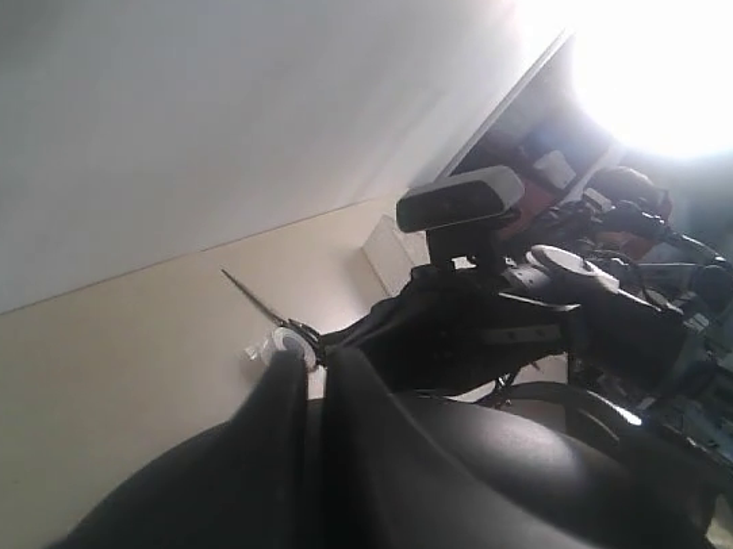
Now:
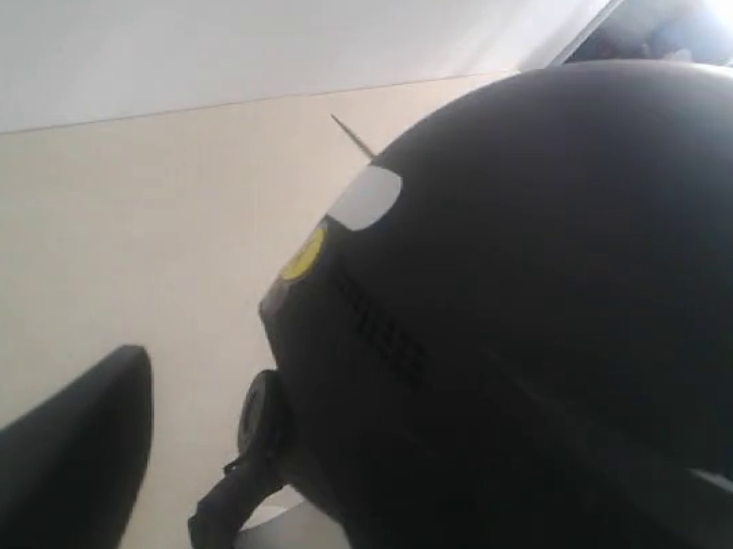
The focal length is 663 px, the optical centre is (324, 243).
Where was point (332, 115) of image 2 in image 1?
[223, 270]
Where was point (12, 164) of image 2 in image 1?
out of view
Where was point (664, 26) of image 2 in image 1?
[538, 128]
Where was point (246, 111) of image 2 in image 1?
[132, 282]
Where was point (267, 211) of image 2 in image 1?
[152, 396]
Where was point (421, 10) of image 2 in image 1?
[304, 162]
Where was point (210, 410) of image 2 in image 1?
out of view
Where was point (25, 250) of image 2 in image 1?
out of view
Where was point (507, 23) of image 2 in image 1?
[391, 155]
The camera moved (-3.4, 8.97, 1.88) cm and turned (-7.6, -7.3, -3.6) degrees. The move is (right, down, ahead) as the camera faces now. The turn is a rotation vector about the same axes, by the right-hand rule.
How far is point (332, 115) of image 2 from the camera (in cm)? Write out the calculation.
In image 1: (223, 270)
Lens distortion: small
With the camera's turn undone = (223, 270) rotated by (7.6, 7.3, 3.6) degrees = (309, 178)
Parallax in y = 178 - 115 = 63 px
Pixels from centre = 178 - 243 = -65 px
Depth = (focal length * move down - pixels from centre * move ahead) / parallax = (663 * 8.97 - (-65) * 1.88) / 63 = (5947.11 - (-122.2)) / 63 = 6069.31 / 63 = 96.3 cm
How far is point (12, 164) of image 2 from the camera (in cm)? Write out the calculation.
In image 1: out of view, so can't triangulate
Depth ~ 54.2 cm
